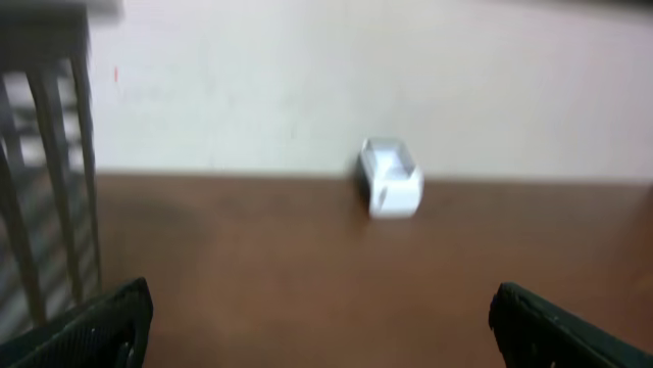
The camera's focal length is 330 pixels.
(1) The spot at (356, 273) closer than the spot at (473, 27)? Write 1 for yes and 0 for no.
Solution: 1
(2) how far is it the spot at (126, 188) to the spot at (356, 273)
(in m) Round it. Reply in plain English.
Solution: approx 0.39 m
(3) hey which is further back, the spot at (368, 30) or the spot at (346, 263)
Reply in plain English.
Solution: My answer is the spot at (368, 30).
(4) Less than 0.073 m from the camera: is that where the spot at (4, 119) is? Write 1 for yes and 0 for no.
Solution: 0
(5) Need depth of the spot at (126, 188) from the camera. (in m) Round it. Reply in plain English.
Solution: Maybe 0.52 m.
